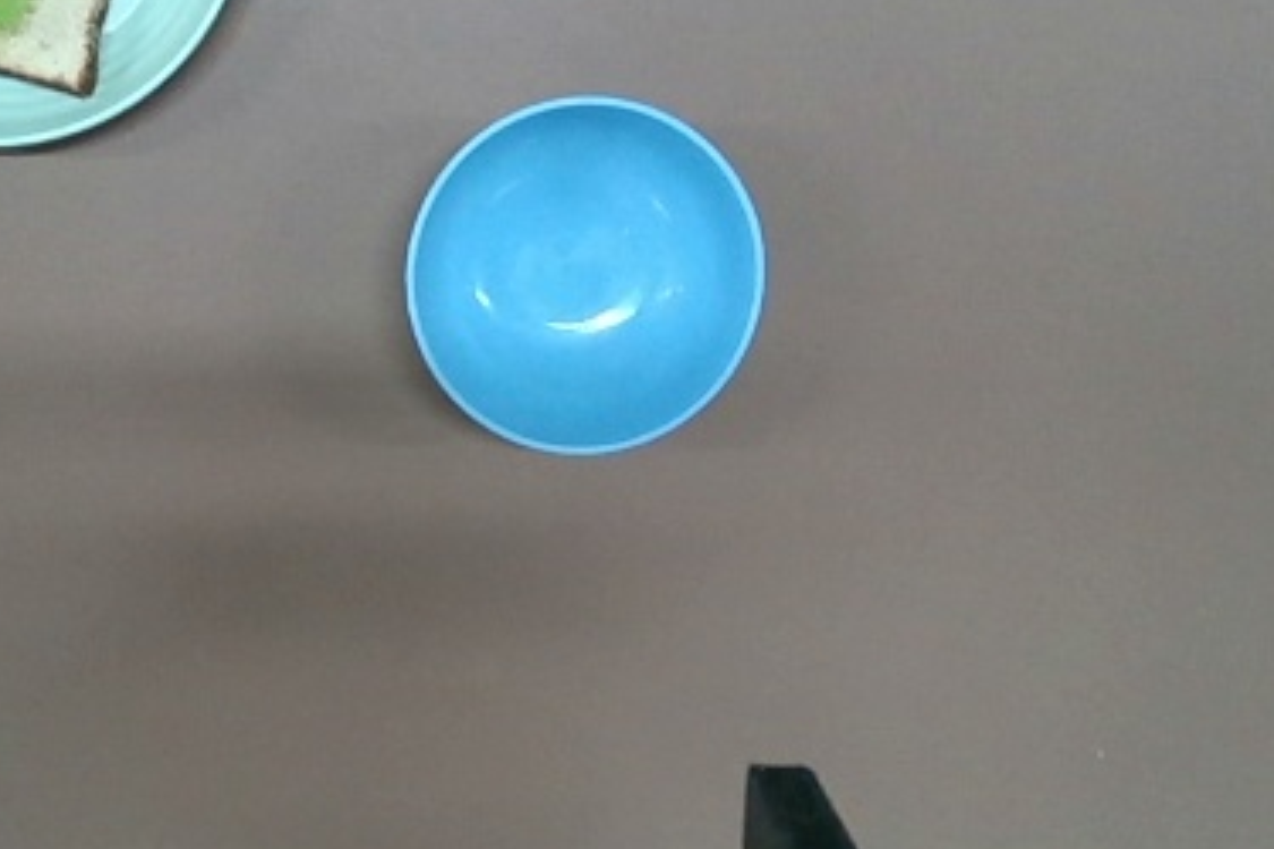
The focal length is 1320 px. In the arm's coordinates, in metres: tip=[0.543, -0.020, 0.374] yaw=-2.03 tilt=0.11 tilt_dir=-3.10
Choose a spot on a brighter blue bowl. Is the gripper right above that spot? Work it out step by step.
Brighter blue bowl: at (589, 249)
Where the gripper would land: (370, 278)
Offset right in the picture ≈ 0.088 m
Offset up in the picture ≈ 0.011 m
Picture right, in the arm's axes = (cos(yaw), sin(yaw)) = (cos(-2.03), sin(-2.03)) = (-0.443, -0.896)
Picture up, in the arm's axes = (-sin(yaw), cos(yaw)) = (0.896, -0.443)
Move = offset right × picture right + offset up × picture up = 0.088 × (-0.443, -0.896) + 0.011 × (0.896, -0.443) = (-0.029, -0.084) m
Goal = tip + move = (0.543, -0.020) + (-0.029, -0.084) = (0.514, -0.104) m
Length of the move = √((-0.029)² + (-0.084)²) = 0.089 m
Lined up (within 0.02 m)? 0.089 ≥ 0.02, so no
